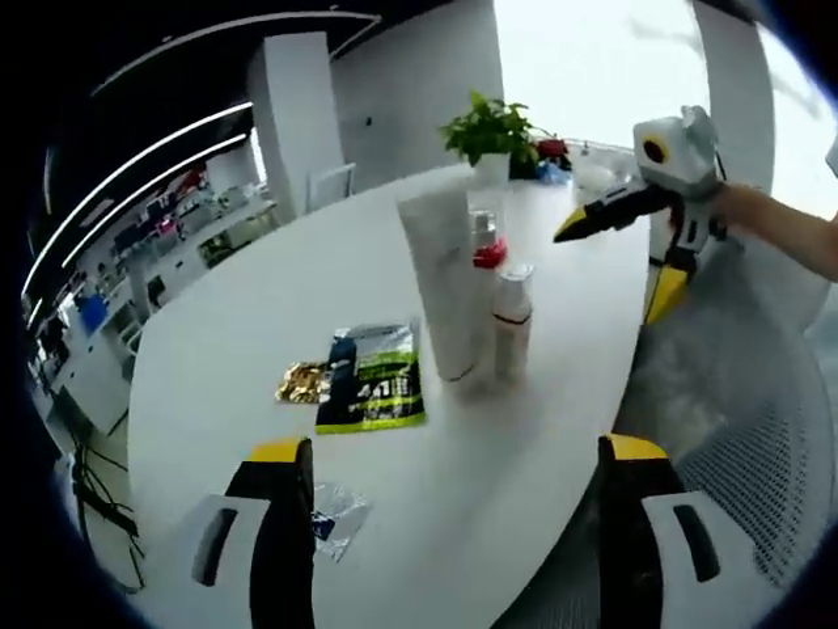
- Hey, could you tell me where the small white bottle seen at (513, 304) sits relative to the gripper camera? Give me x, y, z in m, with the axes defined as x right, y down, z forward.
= (0.052, -0.014, 0.209)
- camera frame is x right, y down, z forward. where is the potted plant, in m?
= (0.152, -0.644, 0.801)
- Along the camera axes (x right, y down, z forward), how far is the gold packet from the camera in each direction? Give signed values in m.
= (-0.171, 0.070, 0.297)
